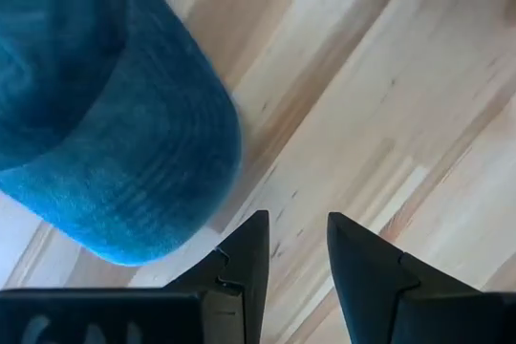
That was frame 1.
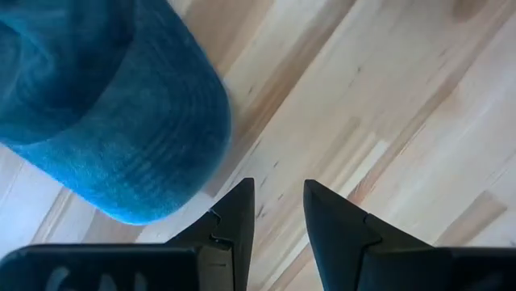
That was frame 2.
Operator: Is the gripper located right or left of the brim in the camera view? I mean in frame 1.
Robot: Right.
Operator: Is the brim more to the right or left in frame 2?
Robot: Left.
